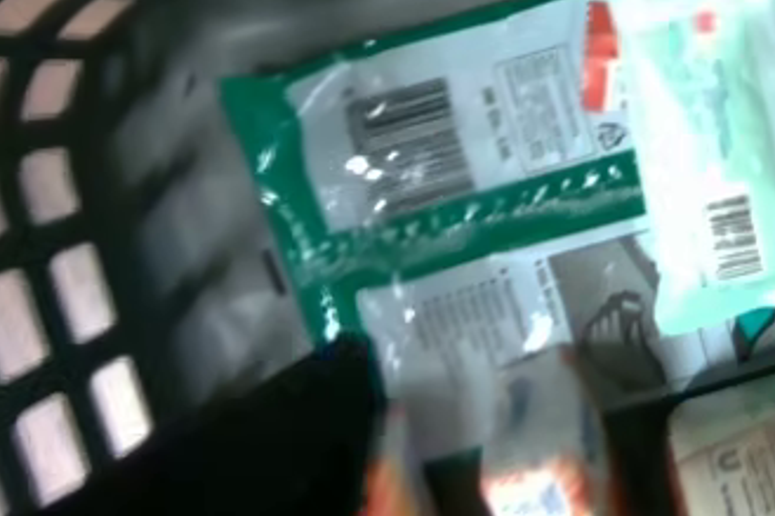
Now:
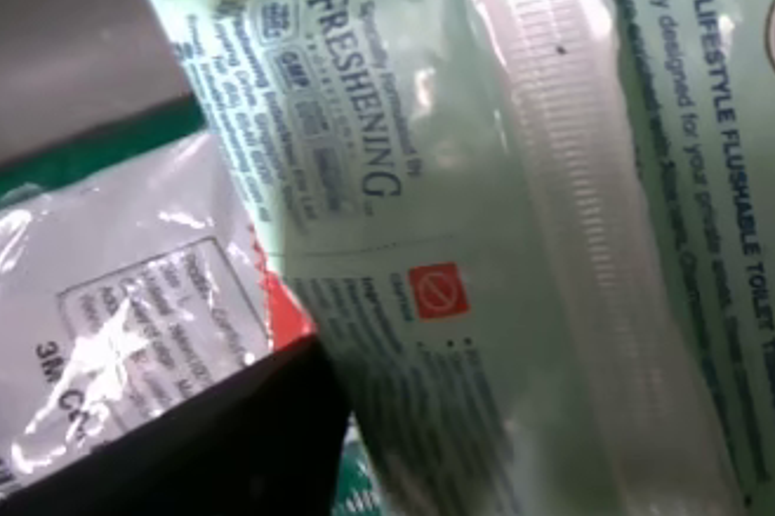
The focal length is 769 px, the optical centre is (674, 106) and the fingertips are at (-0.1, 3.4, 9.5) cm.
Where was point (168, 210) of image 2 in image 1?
[545, 31]
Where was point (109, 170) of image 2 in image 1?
[518, 13]
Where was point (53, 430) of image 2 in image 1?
[482, 128]
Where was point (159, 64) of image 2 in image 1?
out of view
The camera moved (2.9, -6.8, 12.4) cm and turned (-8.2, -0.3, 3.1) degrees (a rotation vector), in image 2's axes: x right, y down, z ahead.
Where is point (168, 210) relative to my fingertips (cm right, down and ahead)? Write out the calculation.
Same point in image 1: (545, 31)
Lens distortion: small
With the camera's turn undone = (545, 31) rotated by (8.2, 0.3, -3.1) degrees = (539, -75)
Shift in x = 539 - 168 = 371 px
Pixels from centre = 539 - 674 = -135 px
Depth = (focal length * move right - pixels from centre * move ahead) / shift = (769 * 2.9 - (-135) * 12.4) / 371 = (2230.1 - (-1674)) / 371 = 3904.1 / 371 = 10.5 cm
Right of the camera = (x - centre x) * depth / focal length = (168 - 674) * 10.5 / 769 = -6.9 cm
Down from the camera = (y - centre y) * depth / focal length = (210 - 106) * 10.5 / 769 = 1.4 cm
Offset = (right, down, depth) - fingertips = (-6.9, 1.4, 10.5) - (-0.1, 3.4, 9.5) = (-6.8, -2.0, 1.0) cm
Between the fingers? no
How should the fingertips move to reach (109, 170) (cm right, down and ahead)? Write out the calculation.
Same point in image 1: (518, 13)
Lens distortion: small
With the camera's turn undone = (518, 13) rotated by (8.2, 0.3, -3.1) degrees = (510, -92)
Shift in x = 510 - 109 = 401 px
Pixels from centre = 510 - 674 = -164 px
Depth = (focal length * move right - pixels from centre * move ahead) / shift = (769 * 2.9 - (-164) * 12.4) / 401 = (2230.1 - (-2033.6)) / 401 = 4263.7 / 401 = 10.6 cm
Right of the camera = (x - centre x) * depth / focal length = (109 - 674) * 10.6 / 769 = -7.8 cm
Down from the camera = (y - centre y) * depth / focal length = (170 - 106) * 10.6 / 769 = 0.9 cm
Offset = (right, down, depth) - fingertips = (-7.8, 0.9, 10.6) - (-0.1, 3.4, 9.5) = (-7.7, -2.5, 1.1) cm
Between the fingers? no
